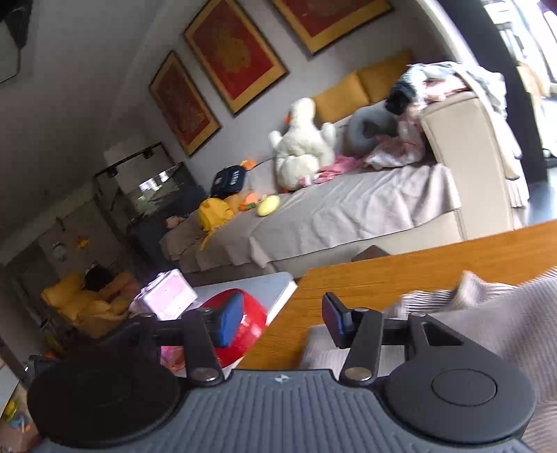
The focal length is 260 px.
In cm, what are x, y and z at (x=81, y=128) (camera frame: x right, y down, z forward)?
(-261.9, -142.8, 240.2)

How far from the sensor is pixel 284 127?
1.900 meters

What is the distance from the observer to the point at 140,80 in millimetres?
2323

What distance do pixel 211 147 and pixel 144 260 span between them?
4.604 feet

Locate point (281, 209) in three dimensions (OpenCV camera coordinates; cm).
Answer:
(-0.2, -15.8, 144.3)

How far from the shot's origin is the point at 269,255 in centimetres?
148.7

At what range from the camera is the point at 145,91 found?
2.553 m

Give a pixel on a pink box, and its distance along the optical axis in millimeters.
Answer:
(167, 296), 937 millimeters

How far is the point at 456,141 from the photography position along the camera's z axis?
669 mm

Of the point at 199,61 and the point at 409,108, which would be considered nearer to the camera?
the point at 409,108

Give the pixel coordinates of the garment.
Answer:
(505, 314)

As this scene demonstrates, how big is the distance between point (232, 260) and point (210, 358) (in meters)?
1.678

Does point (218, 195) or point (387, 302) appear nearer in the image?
point (387, 302)

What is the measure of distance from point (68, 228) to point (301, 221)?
4.609m

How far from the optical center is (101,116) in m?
2.531

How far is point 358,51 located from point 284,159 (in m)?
0.915

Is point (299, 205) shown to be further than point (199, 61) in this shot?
No

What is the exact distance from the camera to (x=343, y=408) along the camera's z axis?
0.149ft

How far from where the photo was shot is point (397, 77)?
1.213 m
